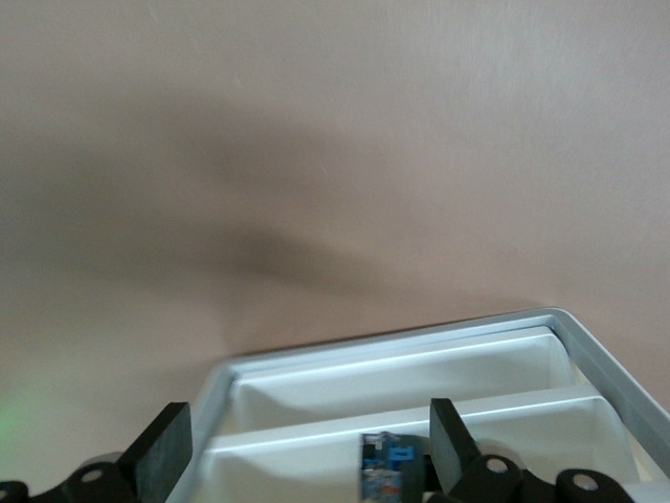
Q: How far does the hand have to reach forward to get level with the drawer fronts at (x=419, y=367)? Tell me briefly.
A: Something like 15.2 cm.
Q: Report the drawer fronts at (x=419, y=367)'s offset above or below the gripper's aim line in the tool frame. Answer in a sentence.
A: Shift 3.9 cm down.
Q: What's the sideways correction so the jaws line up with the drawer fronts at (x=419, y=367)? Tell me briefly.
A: Something like 7.4 cm to the right.
